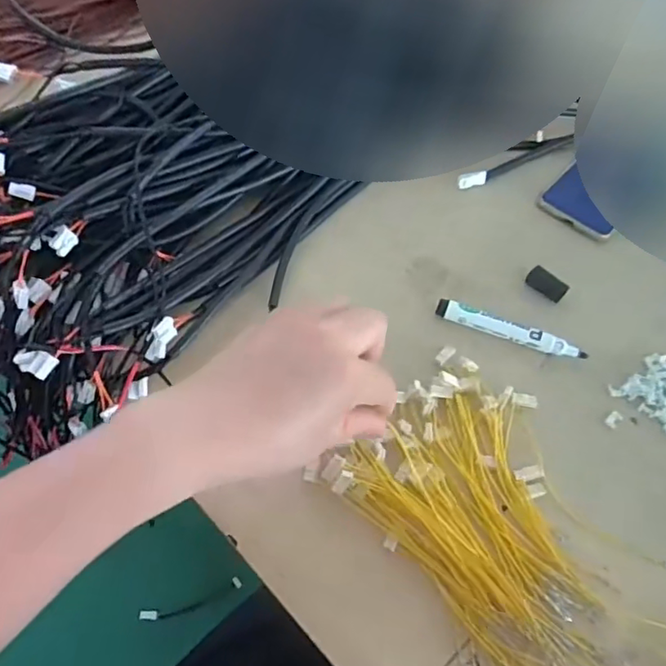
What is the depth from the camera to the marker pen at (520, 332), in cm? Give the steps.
Opposite edges: (436, 306), (587, 357)
Real size across the line of sight ≈ 13.2 cm
Apparent size = √((587 - 436)² + (357 - 306)²) = 159 px
Focal length ≈ 570 px
Distance from the camera = focal length × real size / apparent size = 570 × 13.2 / 159 = 47.3 cm
